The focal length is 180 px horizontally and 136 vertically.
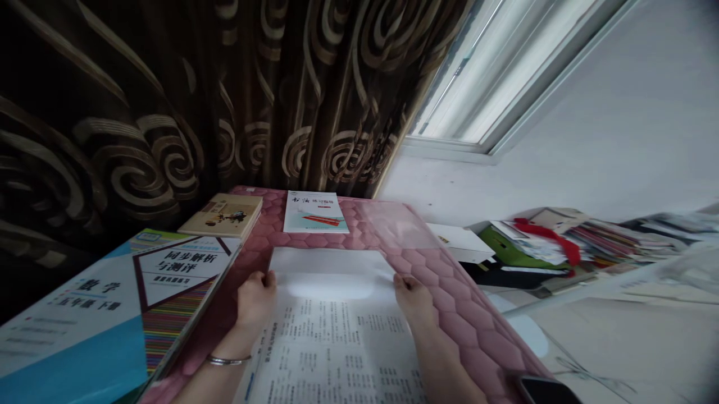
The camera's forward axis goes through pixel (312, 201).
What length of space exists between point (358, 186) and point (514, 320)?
4.814 ft

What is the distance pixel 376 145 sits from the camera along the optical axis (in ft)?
2.131

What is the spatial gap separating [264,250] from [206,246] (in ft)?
0.479

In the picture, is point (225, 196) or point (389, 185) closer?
point (225, 196)

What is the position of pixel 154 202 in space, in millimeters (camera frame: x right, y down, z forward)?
(-339, 3, 380)

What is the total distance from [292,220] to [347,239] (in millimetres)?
195

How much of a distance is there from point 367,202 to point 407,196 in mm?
414

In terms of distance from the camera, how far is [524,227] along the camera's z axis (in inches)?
43.19

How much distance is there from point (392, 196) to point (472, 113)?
70.0 centimetres

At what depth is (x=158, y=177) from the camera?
35.1cm

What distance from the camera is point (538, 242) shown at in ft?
3.330

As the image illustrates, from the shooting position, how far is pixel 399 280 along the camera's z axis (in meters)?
0.383

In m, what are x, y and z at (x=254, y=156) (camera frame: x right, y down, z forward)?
(-0.221, -0.231, 0.675)

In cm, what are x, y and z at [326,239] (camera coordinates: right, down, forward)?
(4.1, 15.4, 53.8)

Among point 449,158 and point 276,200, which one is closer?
point 276,200

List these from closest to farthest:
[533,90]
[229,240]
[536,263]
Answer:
1. [229,240]
2. [533,90]
3. [536,263]

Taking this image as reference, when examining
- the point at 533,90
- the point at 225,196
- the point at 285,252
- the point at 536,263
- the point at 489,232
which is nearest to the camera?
the point at 285,252

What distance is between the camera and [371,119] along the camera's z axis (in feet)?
1.812

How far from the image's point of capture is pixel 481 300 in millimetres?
411

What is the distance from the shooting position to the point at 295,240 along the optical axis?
521 millimetres

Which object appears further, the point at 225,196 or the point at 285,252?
the point at 225,196

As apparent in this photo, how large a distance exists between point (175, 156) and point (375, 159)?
63.8 cm

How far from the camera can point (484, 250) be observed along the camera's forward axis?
94.7cm
